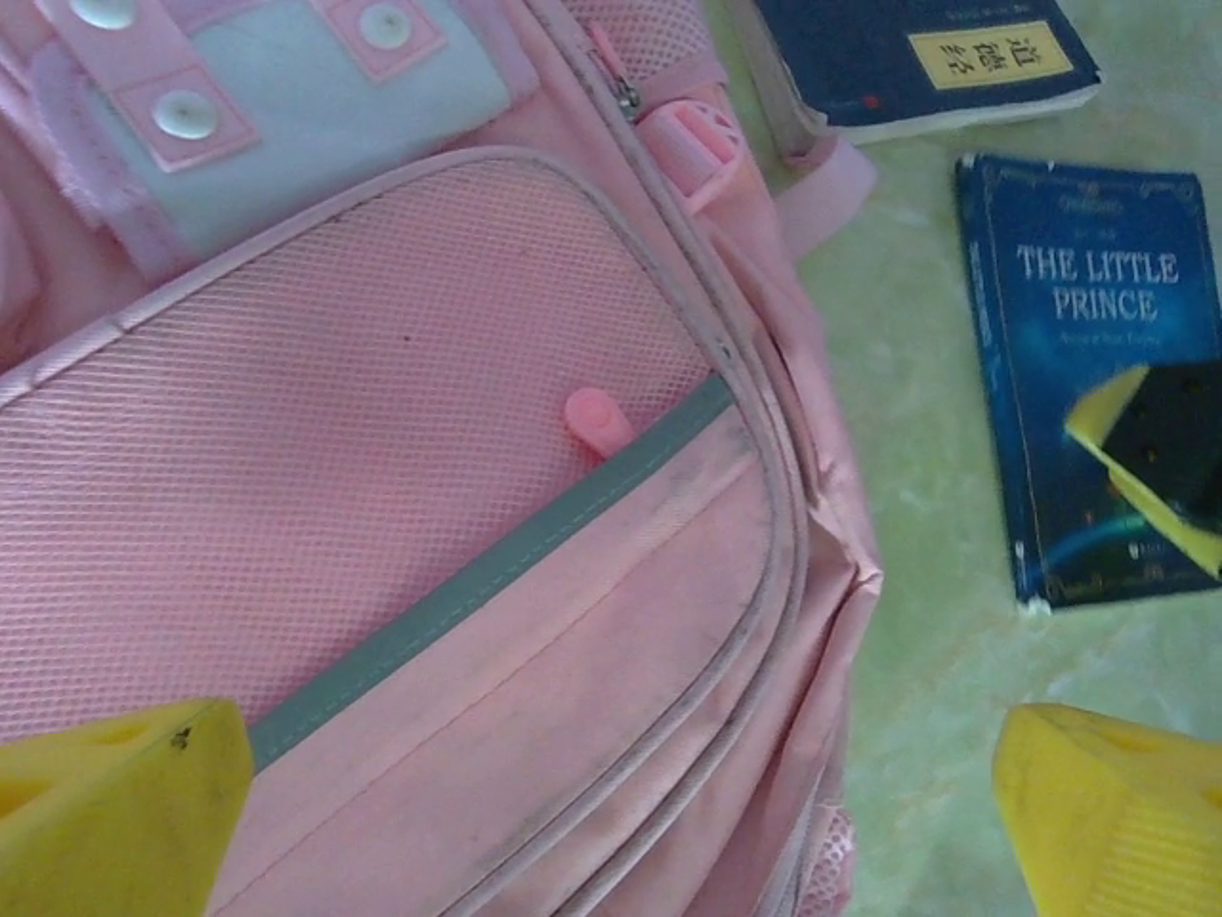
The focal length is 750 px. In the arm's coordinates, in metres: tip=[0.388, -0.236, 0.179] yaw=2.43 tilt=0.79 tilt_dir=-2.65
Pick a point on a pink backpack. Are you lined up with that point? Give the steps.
Pink backpack: at (422, 430)
Going straight down, the gripper lands at: (491, 658)
Gap right in the image ≈ -0.019 m
Gap up in the image ≈ 0.055 m
Image right, in the arm's axes = (cos(yaw), sin(yaw)) = (cos(2.43), sin(2.43)) = (-0.757, 0.653)
Image up, in the arm's axes = (-sin(yaw), cos(yaw)) = (-0.653, -0.757)
Move = gap right · image right + gap up · image up = -0.019 · (-0.757, 0.653) + 0.055 · (-0.653, -0.757) = (-0.022, -0.054) m
New position = tip + move = (0.388, -0.236) + (-0.022, -0.054) = (0.366, -0.290) m
Length of the move = √((-0.022)² + (-0.054)²) = 0.058 m
Lined up (within 0.02 m)? 0.058 ≥ 0.02, so no
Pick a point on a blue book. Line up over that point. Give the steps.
Blue book: at (867, 71)
Going straight down, the gripper lands at: (491, 658)
Gap right in the image ≈ 0.161 m
Gap up in the image ≈ 0.245 m
Image right, in the arm's axes = (cos(yaw), sin(yaw)) = (cos(2.43), sin(2.43)) = (-0.757, 0.653)
Image up, in the arm's axes = (-sin(yaw), cos(yaw)) = (-0.653, -0.757)
Move = gap right · image right + gap up · image up = 0.161 · (-0.757, 0.653) + 0.245 · (-0.653, -0.757) = (-0.282, -0.080) m
New position = tip + move = (0.388, -0.236) + (-0.282, -0.080) = (0.106, -0.316) m
Length of the move = √((-0.282)² + (-0.080)²) = 0.293 m
Lined up already (within 0.02 m)? 0.293 ≥ 0.02, so no
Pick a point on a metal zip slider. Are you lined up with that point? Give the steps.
Metal zip slider: at (625, 94)
Going straight down, the gripper lands at: (491, 658)
Gap right in the image ≈ 0.037 m
Gap up in the image ≈ 0.175 m
Image right, in the arm's axes = (cos(yaw), sin(yaw)) = (cos(2.43), sin(2.43)) = (-0.757, 0.653)
Image up, in the arm's axes = (-sin(yaw), cos(yaw)) = (-0.653, -0.757)
Move = gap right · image right + gap up · image up = 0.037 · (-0.757, 0.653) + 0.175 · (-0.653, -0.757) = (-0.142, -0.108) m
New position = tip + move = (0.388, -0.236) + (-0.142, -0.108) = (0.246, -0.344) m
Length of the move = √((-0.142)² + (-0.108)²) = 0.178 m
Lined up (within 0.02 m)? 0.178 ≥ 0.02, so no
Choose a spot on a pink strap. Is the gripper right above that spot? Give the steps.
Pink strap: at (825, 199)
Going straight down, the gripper lands at: (491, 658)
Gap right in the image ≈ 0.149 m
Gap up in the image ≈ 0.190 m
Image right, in the arm's axes = (cos(yaw), sin(yaw)) = (cos(2.43), sin(2.43)) = (-0.757, 0.653)
Image up, in the arm's axes = (-sin(yaw), cos(yaw)) = (-0.653, -0.757)
Move = gap right · image right + gap up · image up = 0.149 · (-0.757, 0.653) + 0.190 · (-0.653, -0.757) = (-0.237, -0.047) m
New position = tip + move = (0.388, -0.236) + (-0.237, -0.047) = (0.151, -0.283) m
Length of the move = √((-0.237)² + (-0.047)²) = 0.242 m
Lined up (within 0.02 m)? 0.242 ≥ 0.02, so no
